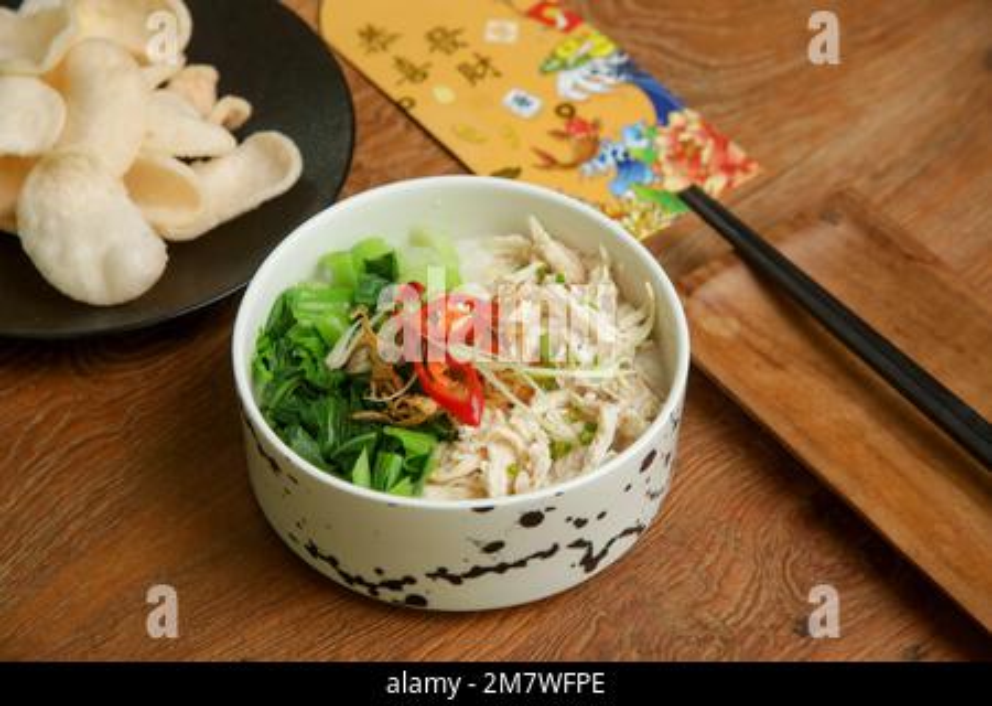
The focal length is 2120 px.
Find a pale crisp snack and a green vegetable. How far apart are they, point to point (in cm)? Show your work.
Pale crisp snack: at (87, 232), depth ≈ 71.6 cm
Green vegetable: at (340, 393), depth ≈ 68.2 cm
Gap in the image plane ≈ 10.3 cm
Depth gap = 71.6 − 68.2 = 3.4 cm
Distance = √(gap in the image plane² + depth gap²) = √(10.3² + 3.4²) = 10.8 cm
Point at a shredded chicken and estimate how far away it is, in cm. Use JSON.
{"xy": [554, 400], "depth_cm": 67.8}
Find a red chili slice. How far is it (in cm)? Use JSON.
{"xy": [455, 389], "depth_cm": 66.9}
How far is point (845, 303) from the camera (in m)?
0.749
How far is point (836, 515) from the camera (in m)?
0.698
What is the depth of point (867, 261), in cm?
76.2
